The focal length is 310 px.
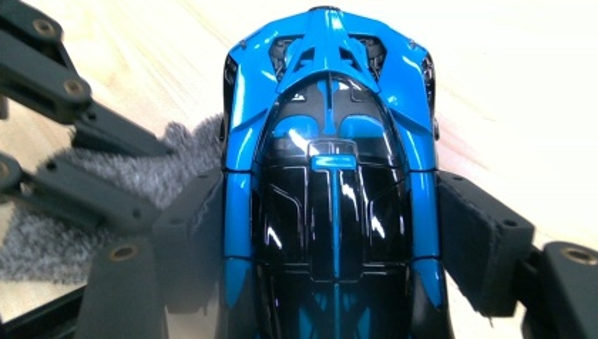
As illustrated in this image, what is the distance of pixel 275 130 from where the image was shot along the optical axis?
8.3 centimetres

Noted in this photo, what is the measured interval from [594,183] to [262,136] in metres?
0.212

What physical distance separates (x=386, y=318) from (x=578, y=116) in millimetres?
219

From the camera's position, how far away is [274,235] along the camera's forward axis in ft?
0.253

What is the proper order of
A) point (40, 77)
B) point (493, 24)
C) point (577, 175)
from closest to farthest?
point (40, 77) → point (577, 175) → point (493, 24)

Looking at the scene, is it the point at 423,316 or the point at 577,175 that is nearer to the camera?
the point at 423,316

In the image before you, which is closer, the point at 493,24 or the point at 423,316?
the point at 423,316

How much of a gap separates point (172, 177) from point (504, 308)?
4.11 inches

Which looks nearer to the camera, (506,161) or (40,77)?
(40,77)

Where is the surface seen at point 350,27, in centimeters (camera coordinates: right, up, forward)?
(1.6, 4.3, 9.4)

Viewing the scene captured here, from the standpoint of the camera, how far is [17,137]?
0.195 meters

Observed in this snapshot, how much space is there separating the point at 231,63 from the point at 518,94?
210 mm

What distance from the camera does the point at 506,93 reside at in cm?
21.0

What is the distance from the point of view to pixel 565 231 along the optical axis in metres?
0.172

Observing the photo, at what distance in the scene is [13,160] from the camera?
8.5 cm

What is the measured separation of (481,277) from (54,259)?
120 mm

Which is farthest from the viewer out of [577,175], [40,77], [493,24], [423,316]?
[493,24]

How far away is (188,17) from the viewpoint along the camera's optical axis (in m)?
0.239

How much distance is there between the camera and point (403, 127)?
0.273 ft

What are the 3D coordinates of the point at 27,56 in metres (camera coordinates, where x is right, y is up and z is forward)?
(-0.086, 0.036, 0.097)

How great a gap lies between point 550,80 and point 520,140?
0.059 m

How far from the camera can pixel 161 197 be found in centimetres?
10.9

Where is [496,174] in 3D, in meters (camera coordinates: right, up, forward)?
(0.119, -0.003, 0.186)
